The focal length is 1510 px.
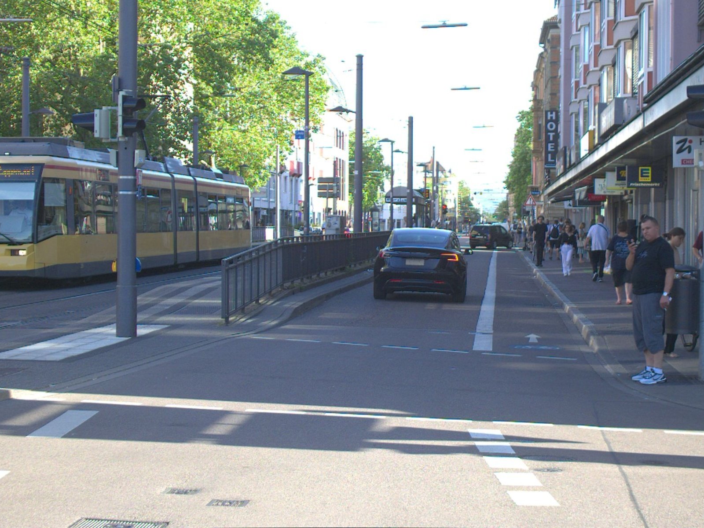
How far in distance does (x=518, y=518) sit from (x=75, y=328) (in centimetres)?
1329

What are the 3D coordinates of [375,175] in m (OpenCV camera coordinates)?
(0.71, -2.66, 45.50)

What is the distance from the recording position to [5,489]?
28.8 ft

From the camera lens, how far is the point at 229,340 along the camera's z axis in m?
19.3

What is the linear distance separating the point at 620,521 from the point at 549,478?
4.76 ft

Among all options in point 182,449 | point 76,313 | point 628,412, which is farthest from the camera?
point 76,313

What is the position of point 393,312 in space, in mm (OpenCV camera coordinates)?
(712, 817, 25835)

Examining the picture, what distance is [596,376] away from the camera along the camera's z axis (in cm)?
1639

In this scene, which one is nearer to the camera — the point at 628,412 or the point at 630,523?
the point at 630,523

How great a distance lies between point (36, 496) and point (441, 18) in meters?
47.5

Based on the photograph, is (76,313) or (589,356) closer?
(589,356)

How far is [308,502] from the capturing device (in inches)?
339

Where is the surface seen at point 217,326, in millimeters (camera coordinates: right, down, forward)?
(-1911, 881, 21310)

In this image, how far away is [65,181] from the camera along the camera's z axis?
33511 mm

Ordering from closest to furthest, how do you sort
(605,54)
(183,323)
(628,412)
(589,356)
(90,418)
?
(90,418), (628,412), (589,356), (183,323), (605,54)

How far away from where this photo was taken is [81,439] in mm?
10745

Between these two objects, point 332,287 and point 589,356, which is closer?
point 589,356

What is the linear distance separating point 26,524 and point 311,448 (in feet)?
10.2

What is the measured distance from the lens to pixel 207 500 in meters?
8.60

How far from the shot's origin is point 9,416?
11821 mm

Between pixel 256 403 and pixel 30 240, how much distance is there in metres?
20.8

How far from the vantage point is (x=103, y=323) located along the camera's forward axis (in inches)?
862

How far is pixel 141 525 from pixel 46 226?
1019 inches
